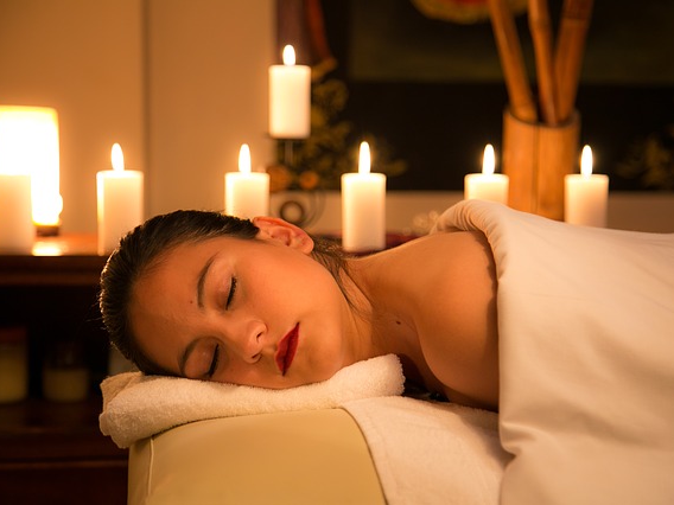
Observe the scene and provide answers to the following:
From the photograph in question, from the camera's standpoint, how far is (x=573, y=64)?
1.94 metres

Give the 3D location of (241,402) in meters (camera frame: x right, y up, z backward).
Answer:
(-0.11, -0.17, -1.04)

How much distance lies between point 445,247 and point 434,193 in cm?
136

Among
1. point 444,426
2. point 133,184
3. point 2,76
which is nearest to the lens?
point 444,426

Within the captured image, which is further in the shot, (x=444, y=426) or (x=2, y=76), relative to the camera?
(x=2, y=76)

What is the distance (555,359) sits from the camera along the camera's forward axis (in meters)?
0.93

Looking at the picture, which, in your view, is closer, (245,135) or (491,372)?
(491,372)

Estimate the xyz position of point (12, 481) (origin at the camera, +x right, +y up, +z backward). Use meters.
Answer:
(-0.58, -0.41, -1.67)

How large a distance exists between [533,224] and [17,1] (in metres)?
1.65

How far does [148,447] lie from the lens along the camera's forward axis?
103cm

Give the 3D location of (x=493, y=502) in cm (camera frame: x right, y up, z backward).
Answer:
(14, -22, -83)

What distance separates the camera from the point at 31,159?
6.29ft

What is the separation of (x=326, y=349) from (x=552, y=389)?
0.30 metres

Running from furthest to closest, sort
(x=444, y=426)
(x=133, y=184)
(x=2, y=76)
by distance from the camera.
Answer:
(x=2, y=76)
(x=133, y=184)
(x=444, y=426)

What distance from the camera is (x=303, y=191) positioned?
2439 mm

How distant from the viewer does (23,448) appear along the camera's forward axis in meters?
1.66

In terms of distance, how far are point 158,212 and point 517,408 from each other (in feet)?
5.38

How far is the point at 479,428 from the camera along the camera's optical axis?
3.21 ft

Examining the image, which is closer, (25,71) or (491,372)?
(491,372)

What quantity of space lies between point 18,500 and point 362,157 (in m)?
0.89

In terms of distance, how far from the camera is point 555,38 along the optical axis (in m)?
2.50

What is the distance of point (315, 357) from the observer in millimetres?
1089

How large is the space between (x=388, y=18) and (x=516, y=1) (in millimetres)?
341
